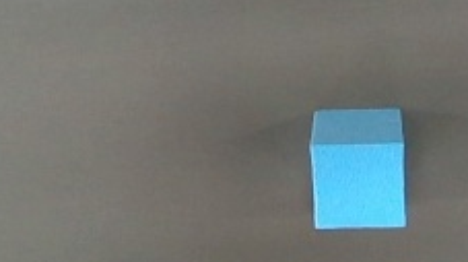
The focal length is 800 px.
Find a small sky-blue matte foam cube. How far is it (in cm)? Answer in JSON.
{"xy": [357, 151], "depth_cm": 50.4}
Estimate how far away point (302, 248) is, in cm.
59.5
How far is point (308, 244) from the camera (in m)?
0.594
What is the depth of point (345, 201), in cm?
51.4
